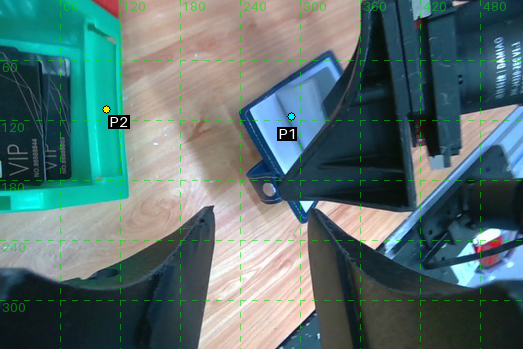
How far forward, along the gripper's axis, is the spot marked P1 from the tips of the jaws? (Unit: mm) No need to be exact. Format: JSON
{"answer_mm": 126}
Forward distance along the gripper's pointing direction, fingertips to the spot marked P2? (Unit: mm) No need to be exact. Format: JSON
{"answer_mm": 77}
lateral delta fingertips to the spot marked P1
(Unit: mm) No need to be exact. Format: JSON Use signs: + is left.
{"left_mm": -24}
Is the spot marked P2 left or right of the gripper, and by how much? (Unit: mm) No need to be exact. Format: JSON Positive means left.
{"left_mm": 98}
